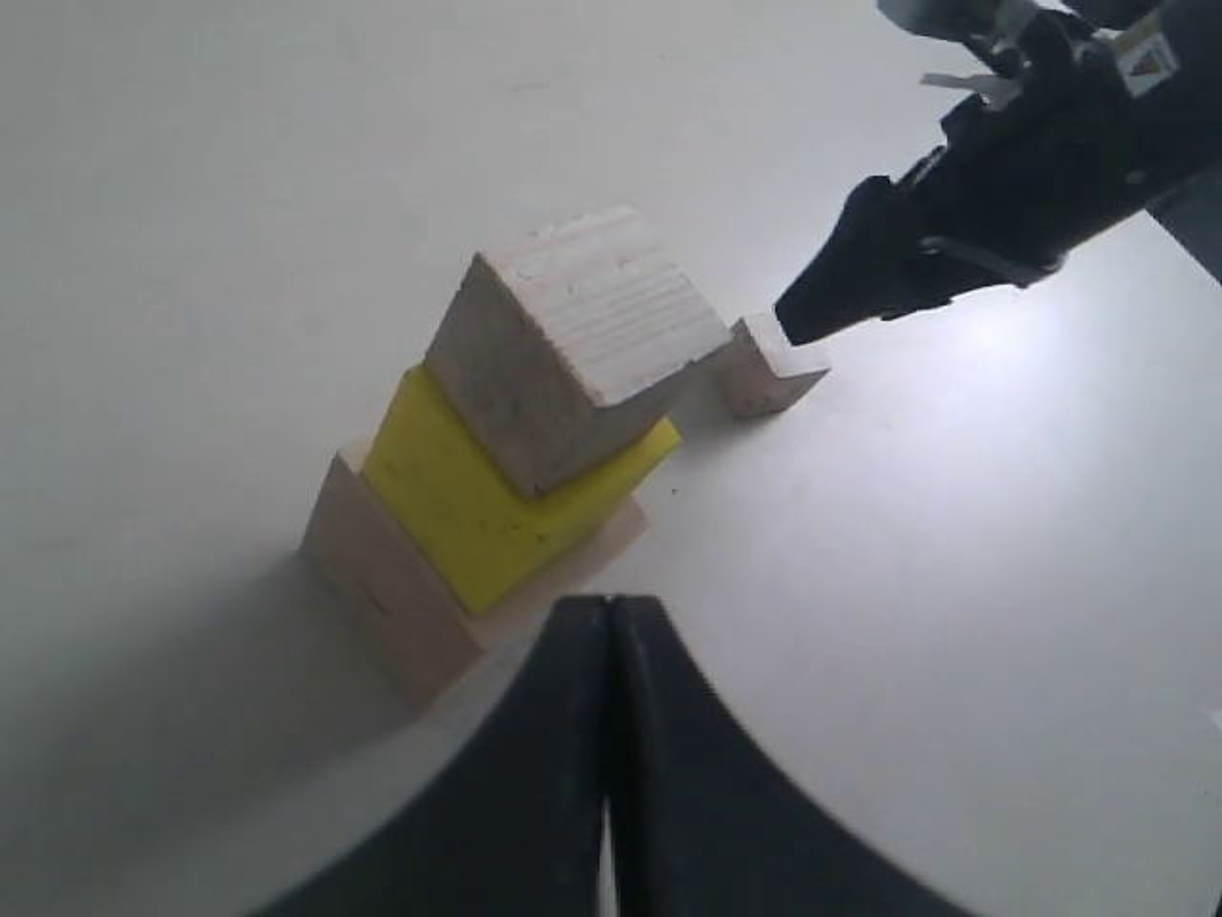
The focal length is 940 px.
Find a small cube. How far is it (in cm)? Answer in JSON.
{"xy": [575, 335], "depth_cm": 21.8}
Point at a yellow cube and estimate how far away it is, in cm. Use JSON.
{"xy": [485, 535], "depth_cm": 26.1}
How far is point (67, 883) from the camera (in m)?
0.280
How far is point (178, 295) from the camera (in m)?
0.393
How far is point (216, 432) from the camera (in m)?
0.369
